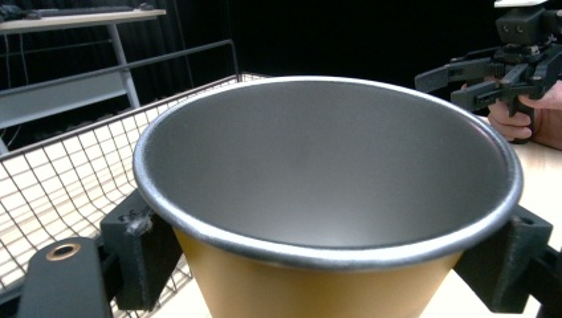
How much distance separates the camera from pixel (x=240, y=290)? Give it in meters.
0.050 m
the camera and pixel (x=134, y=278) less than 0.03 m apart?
No
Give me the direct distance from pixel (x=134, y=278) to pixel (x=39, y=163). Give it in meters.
0.383 m
